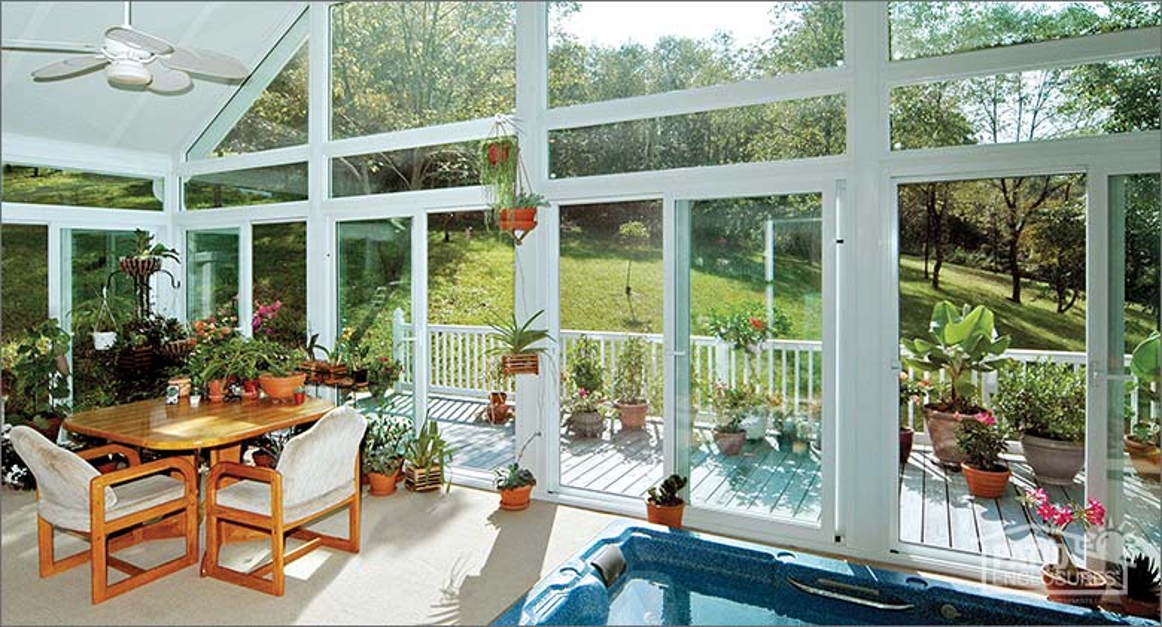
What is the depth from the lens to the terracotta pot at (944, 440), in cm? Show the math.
Edges: (946, 411), (946, 467)
True span across the view: about 30.3 cm
Apparent span = 467 - 411 = 56 px
Focal length: about 700 px
Distance = focal length * true span / apparent span = 700 * 30.3 / 56 = 378.8 cm
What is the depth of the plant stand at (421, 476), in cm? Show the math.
Edges: (403, 480), (444, 477)
True span across the view: about 27.3 cm
Apparent span = sqrt((444 - 403)^2 + (480 - 477)^2) = 41 px
Distance = focal length * true span / apparent span = 700 * 27.3 / 41 = 466.1 cm
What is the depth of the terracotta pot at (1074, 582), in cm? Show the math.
Edges: (1041, 578), (1108, 586)
True span across the view: about 28.9 cm
Apparent span = sqrt((1108 - 1041)^2 + (586 - 578)^2) = 67 px
Distance = focal length * true span / apparent span = 700 * 28.9 / 67 = 301.9 cm
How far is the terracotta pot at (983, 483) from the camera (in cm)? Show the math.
Edges: (961, 473), (1011, 473)
True span across the view: about 25.4 cm
Apparent span = 1011 - 961 = 50 px
Distance = focal length * true span / apparent span = 700 * 25.4 / 50 = 355.6 cm
